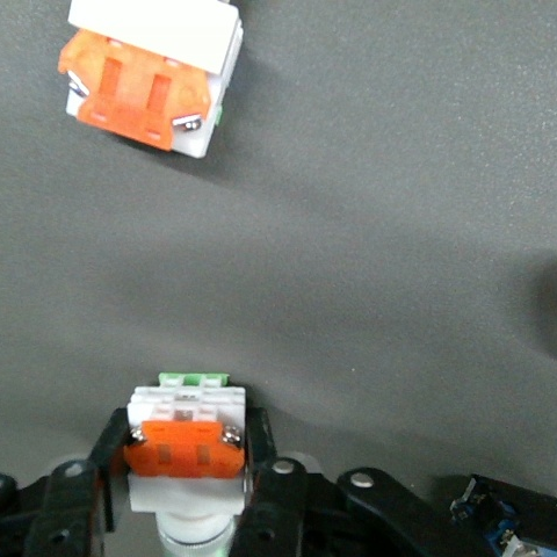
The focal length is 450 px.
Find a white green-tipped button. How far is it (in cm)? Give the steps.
Location: (187, 441)
Edges: (128, 462), (243, 462)
Span in pixels = 243 − 128 = 115 px
True span ≈ 3.5 cm
Distance from the camera = focal length × true span / span in pixels = 450 × 3.5 / 115 = 13.7 cm
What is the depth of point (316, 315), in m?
0.148
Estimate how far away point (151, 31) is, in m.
0.102
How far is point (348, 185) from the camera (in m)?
0.135
